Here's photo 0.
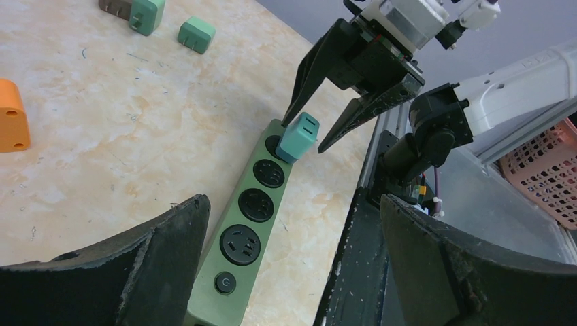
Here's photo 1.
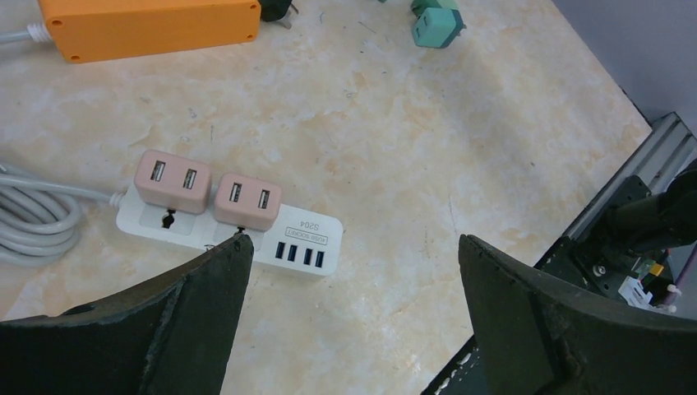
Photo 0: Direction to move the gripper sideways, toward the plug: left.
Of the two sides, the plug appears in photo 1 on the left.
